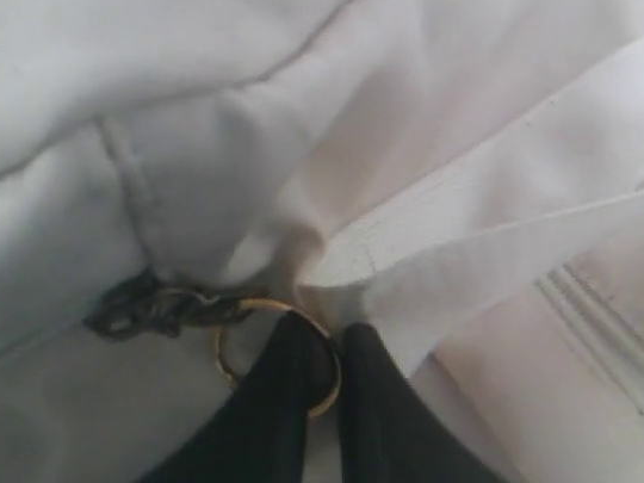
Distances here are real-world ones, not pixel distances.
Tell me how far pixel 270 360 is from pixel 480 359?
0.067 m

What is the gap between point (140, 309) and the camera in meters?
0.125

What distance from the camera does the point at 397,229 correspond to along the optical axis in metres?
0.145

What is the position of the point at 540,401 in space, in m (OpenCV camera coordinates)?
(0.051, 0.037, 0.140)

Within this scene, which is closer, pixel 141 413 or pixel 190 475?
pixel 190 475

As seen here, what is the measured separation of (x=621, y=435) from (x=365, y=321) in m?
0.064

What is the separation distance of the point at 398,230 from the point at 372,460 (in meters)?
0.077

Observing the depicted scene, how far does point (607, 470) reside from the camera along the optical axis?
0.436 ft

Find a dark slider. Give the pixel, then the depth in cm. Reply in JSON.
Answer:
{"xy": [138, 307], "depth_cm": 12.5}

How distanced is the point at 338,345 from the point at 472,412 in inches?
1.95

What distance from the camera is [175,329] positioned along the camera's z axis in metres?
0.126

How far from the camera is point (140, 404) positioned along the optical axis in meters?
0.122

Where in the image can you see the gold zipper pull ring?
(247,304)

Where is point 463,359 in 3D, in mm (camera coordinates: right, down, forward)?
(34, 28, 144)

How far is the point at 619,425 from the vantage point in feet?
0.451

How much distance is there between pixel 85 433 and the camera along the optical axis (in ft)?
0.391

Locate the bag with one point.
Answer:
(186,92)

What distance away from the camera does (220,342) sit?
0.416 ft
